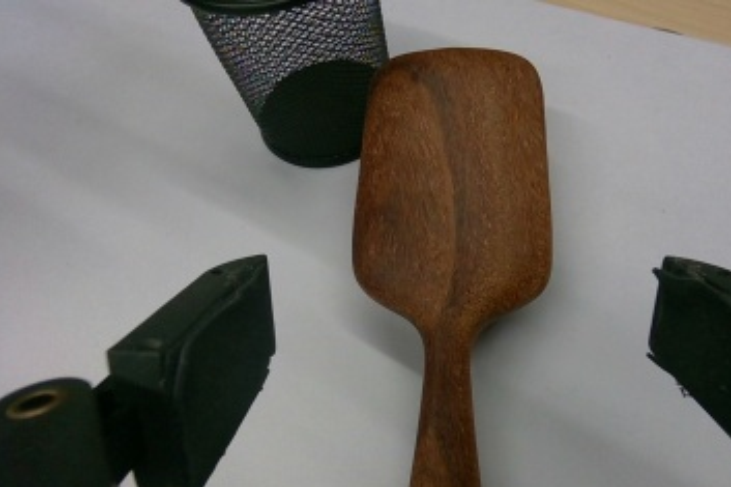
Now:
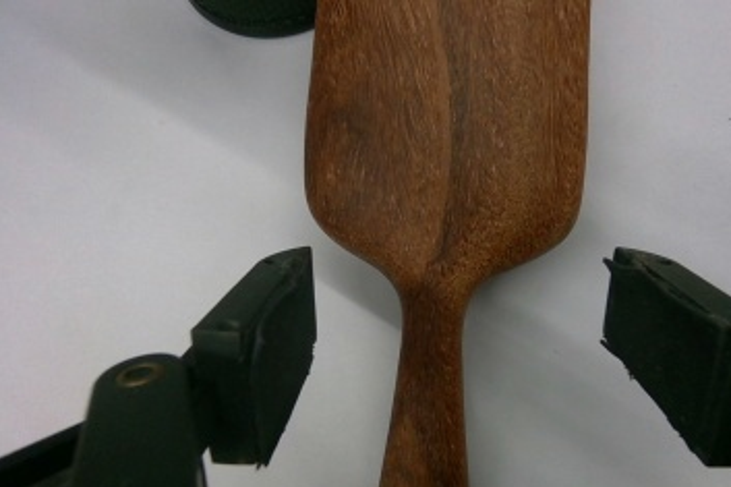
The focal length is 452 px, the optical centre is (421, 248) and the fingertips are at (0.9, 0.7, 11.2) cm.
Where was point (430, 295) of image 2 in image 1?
[444, 332]
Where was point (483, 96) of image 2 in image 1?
[476, 195]
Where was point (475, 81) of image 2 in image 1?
[470, 186]
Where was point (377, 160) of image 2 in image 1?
[405, 239]
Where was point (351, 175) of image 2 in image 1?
[386, 250]
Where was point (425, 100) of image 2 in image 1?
[437, 199]
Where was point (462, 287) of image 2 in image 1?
[468, 325]
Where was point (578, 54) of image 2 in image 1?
[539, 168]
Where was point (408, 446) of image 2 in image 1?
[432, 452]
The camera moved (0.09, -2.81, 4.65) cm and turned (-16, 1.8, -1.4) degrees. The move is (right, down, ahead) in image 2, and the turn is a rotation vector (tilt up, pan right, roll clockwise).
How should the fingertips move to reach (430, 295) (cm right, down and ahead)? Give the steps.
Match in image 1: (444, 332)
Lens distortion: small
With the camera's turn undone = (444, 332) rotated by (16, -1.8, 1.4) degrees = (429, 205)
Shift in y = 205 − 295 = -90 px
Pixels from centre = 205 − 248 = -43 px
Depth = (focal length × move down − pixels from centre × move ahead) / shift = (452 × (-2.81) − (-43) × 4.65) / (-90) = (-1270.12 − (-199.95)) / (-90) = -1070.17 / (-90) = 11.9 cm
Right of the camera = (x − centre x) × depth / focal length = (430 − 421) × 11.9 / 452 = 0.2 cm
Down from the camera = (y − centre y) × depth / focal length = (295 − 248) × 11.9 / 452 = 1.2 cm
From the fingertips = (right, down, depth) − fingertips = (0.2, 1.2, 11.9) − (0.9, 0.7, 11.2) = (-0.7, 0.5, 0.7) cm
Between the fingers? yes
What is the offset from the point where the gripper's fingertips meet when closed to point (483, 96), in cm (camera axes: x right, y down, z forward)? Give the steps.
Match in image 1: (476, 195)
Lens distortion: small
With the camera's turn undone = (476, 195) rotated by (16, -1.8, 1.4) degrees = (468, 61)
Shift in y = 61 − 96 = -35 px
Pixels from centre = 61 − 248 = -187 px
Depth = (focal length × move down − pixels from centre × move ahead) / shift = (452 × (-2.81) − (-187) × 4.65) / (-35) = (-1270.12 − (-869.55)) / (-35) = -400.57 / (-35) = 11.4 cm
Right of the camera = (x − centre x) × depth / focal length = (483 − 421) × 11.4 / 452 = 1.6 cm
Down from the camera = (y − centre y) × depth / focal length = (96 − 248) × 11.4 / 452 = -3.8 cm
From the fingertips = (right, down, depth) − fingertips = (1.6, -3.8, 11.4) − (0.9, 0.7, 11.2) = (0.7, -4.5, 0.2) cm
Between the fingers? no
